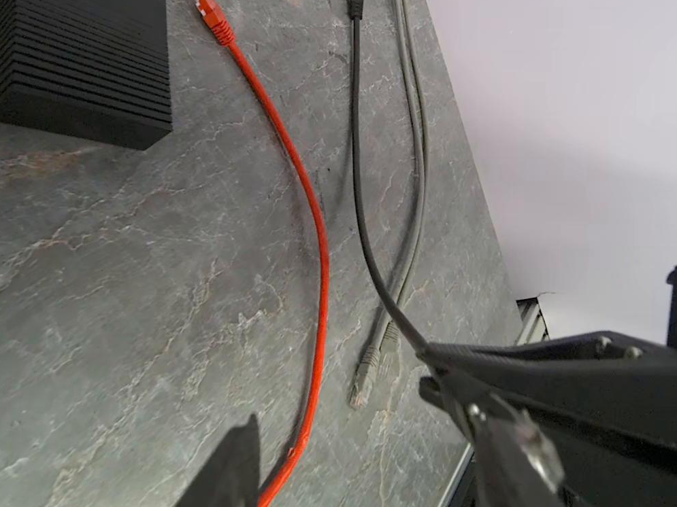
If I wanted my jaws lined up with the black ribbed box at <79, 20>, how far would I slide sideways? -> The lateral shift required before the jaws line up with the black ribbed box at <79, 20> is 11.7cm left.
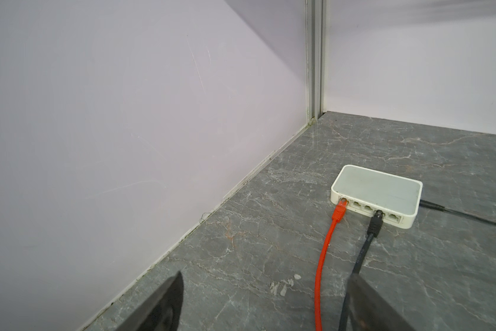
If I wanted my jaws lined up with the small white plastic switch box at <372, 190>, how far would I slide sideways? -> The lateral shift required before the jaws line up with the small white plastic switch box at <372, 190> is 16.1cm right.
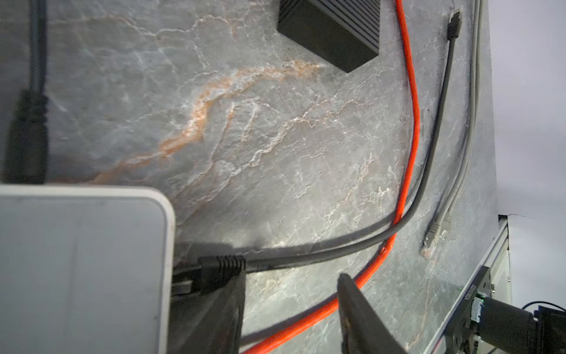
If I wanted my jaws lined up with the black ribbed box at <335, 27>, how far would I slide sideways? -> The lateral shift required before the jaws line up with the black ribbed box at <335, 27> is 3.1cm right.
